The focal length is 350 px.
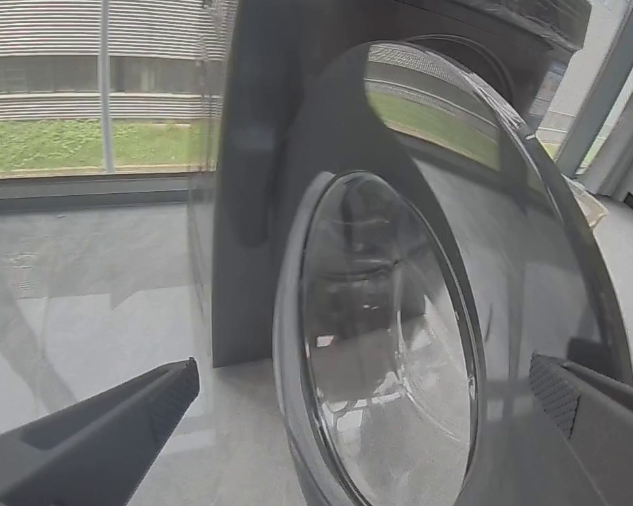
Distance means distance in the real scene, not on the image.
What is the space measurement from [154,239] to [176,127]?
1.083 feet

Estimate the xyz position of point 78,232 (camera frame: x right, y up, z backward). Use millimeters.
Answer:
(-657, 33, -889)

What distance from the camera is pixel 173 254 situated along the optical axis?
36.31 inches

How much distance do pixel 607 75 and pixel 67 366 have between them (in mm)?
2571

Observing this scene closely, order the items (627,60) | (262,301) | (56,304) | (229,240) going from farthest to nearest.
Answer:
(627,60) → (56,304) → (262,301) → (229,240)

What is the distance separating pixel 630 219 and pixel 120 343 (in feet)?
8.741

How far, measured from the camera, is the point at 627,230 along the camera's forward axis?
5.330ft

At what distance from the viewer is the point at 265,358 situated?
748 mm

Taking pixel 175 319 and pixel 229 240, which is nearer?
pixel 229 240

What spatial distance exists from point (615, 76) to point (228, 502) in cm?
248.8

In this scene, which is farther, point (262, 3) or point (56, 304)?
point (56, 304)

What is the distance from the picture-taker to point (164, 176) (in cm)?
105.6

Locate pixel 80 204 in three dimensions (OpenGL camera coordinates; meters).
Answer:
(-0.700, 0.118, -0.946)

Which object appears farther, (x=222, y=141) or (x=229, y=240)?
(x=229, y=240)

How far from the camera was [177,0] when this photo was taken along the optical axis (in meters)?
0.711

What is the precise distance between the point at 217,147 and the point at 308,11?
0.576 ft

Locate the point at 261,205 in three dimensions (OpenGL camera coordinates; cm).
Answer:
(-7.1, 6.0, -45.1)

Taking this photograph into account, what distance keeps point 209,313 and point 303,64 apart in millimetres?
424

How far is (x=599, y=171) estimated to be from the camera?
1.802 metres

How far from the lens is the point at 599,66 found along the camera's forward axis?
142.2 centimetres

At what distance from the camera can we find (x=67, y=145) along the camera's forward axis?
874mm

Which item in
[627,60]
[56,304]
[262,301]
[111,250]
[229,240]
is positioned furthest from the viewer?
[627,60]

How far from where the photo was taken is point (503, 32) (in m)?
0.374
